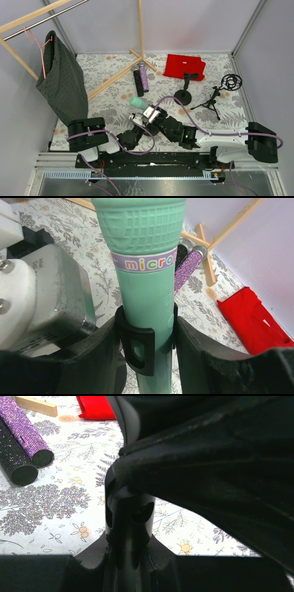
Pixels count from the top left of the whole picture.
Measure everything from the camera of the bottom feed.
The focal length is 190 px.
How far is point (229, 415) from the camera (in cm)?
4.2
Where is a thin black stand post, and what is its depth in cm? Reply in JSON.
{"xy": [126, 522], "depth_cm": 8.1}
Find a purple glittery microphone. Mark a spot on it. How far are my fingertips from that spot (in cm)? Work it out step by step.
Where the fingertips would meet: pixel (129, 521), depth ≈ 14.9 cm
Purple glittery microphone: pixel (22, 427), depth ≈ 31.5 cm
Ahead = object depth − fingertip depth = 31.5 − 14.9 = 16.6 cm
Right of the fingertips ≈ -18.2 cm
Down from the fingertips ≈ -13.6 cm
Total distance = √(ahead² + right² + down²) = √(16.6² + (-18.2)² + (-13.6)²) = 28.1 cm
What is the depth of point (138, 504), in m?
0.075
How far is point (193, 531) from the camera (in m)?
0.271
